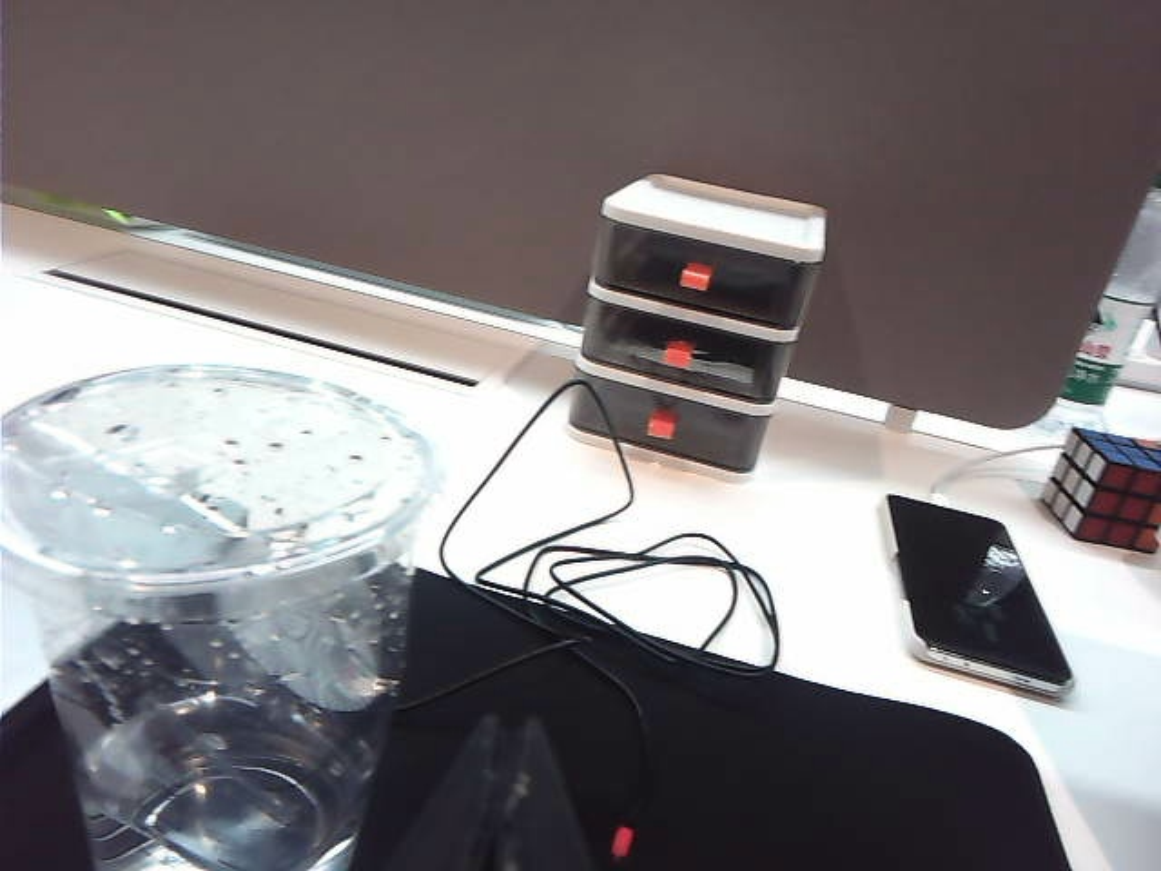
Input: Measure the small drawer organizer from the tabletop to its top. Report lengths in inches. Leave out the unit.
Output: 6.1
